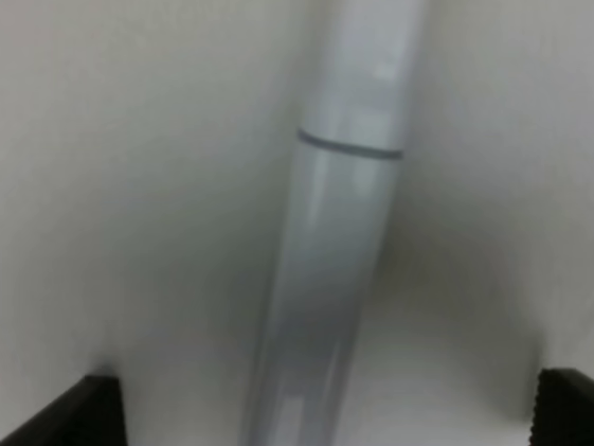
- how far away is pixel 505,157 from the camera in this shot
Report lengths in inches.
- I'd say 4.2 in.
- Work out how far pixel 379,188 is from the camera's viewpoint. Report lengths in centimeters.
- Approximately 9.7 cm.
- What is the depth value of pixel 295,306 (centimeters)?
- It's roughly 10.4 cm from the lens.
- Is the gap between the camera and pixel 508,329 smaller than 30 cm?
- yes
